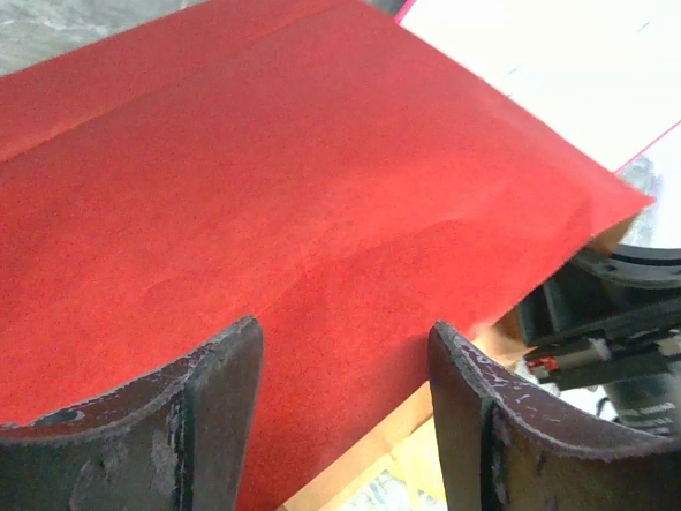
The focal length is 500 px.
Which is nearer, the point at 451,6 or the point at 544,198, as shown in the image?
the point at 544,198

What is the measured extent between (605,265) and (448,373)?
17.3cm

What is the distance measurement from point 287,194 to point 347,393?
0.286 ft

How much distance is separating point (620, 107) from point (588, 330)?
462mm

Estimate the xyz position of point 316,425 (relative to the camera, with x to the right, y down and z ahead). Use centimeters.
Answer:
(-0.7, 5.1, 15.0)

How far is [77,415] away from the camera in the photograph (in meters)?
0.075

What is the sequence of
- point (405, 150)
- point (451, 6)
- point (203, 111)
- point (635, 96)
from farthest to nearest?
point (635, 96) > point (451, 6) > point (203, 111) > point (405, 150)

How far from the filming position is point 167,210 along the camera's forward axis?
204mm

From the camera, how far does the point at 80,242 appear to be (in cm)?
19.9

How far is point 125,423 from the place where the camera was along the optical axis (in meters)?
0.068

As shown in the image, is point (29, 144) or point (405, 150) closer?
point (405, 150)

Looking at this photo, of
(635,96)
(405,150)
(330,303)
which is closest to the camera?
(330,303)

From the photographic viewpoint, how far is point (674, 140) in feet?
2.620

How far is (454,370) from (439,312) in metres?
0.075

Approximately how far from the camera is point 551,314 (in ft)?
0.840

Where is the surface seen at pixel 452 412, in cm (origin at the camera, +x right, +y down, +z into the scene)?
(2.2, 3.1, 9.7)

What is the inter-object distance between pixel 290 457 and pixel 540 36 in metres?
0.489

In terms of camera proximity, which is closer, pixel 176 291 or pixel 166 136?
pixel 176 291

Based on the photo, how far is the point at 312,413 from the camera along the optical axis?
152 mm

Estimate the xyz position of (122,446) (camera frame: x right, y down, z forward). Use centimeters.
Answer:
(-2.7, 2.4, 6.2)

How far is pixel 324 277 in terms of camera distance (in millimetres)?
180

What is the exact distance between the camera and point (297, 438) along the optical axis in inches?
5.81

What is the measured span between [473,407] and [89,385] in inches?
5.19
